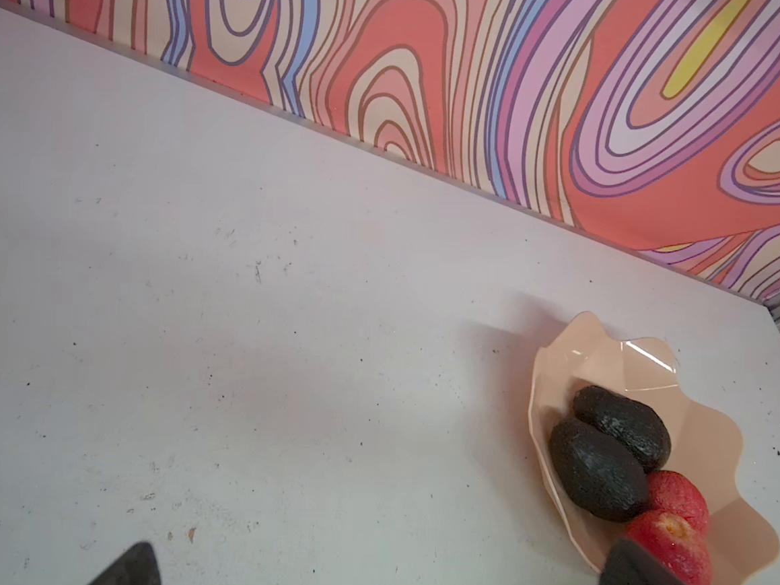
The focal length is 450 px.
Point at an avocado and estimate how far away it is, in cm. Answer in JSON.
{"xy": [600, 473], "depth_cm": 36.2}
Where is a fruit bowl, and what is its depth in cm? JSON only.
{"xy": [632, 366], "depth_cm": 46.0}
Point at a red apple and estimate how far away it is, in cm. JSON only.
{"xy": [663, 532], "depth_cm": 33.4}
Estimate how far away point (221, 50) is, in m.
0.496
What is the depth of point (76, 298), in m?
0.325
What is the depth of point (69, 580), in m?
0.249
